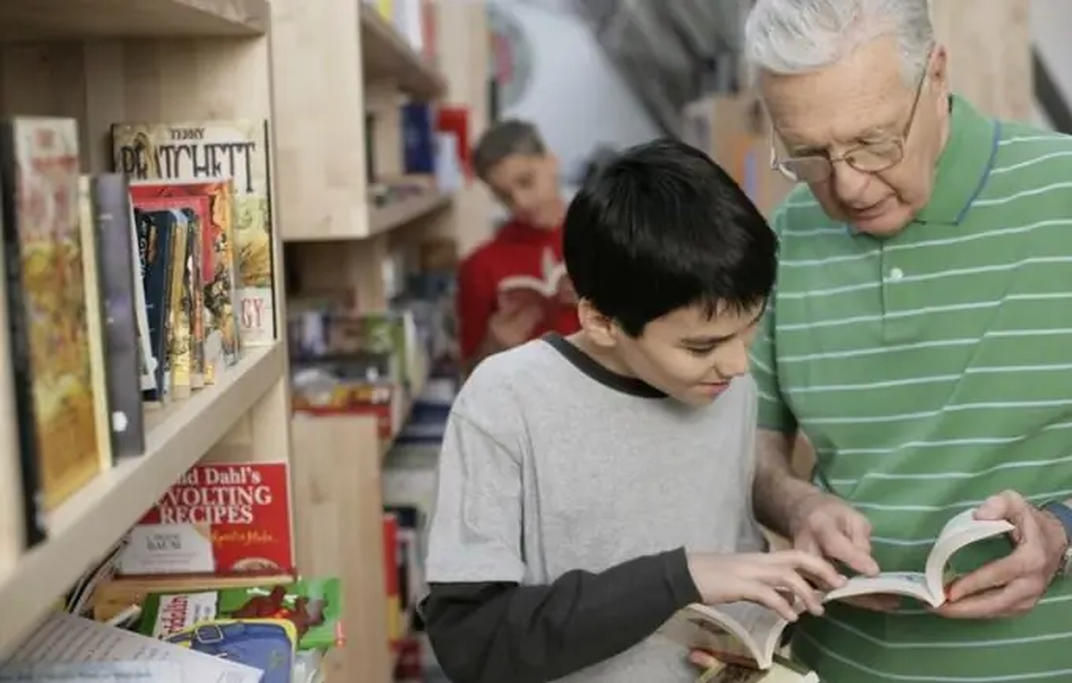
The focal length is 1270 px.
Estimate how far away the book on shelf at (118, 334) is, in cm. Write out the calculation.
Edge pixels: (109, 173), (128, 456)
True span ≈ 18.4 cm
Span in pixels = √((128 - 109)² + (456 - 173)²) = 284 px
Distance = focal length × true span / span in pixels = 1270 × 18.4 / 284 = 82.3 cm
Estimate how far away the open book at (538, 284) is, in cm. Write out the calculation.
Edge pixels: (497, 286), (571, 286)
True span ≈ 18.0 cm
Span in pixels = 571 - 497 = 74 px
Distance = focal length × true span / span in pixels = 1270 × 18.0 / 74 = 308.9 cm
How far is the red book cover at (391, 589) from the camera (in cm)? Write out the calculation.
Edge pixels: (388, 513), (396, 644)
True span ≈ 26.4 cm
Span in pixels = √((396 - 388)² + (644 - 513)²) = 131 px
Distance = focal length × true span / span in pixels = 1270 × 26.4 / 131 = 255.9 cm
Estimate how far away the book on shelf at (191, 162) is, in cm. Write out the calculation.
Edge pixels: (244, 119), (244, 343)
True span ≈ 23.0 cm
Span in pixels = 343 - 119 = 224 px
Distance = focal length × true span / span in pixels = 1270 × 23.0 / 224 = 130.4 cm
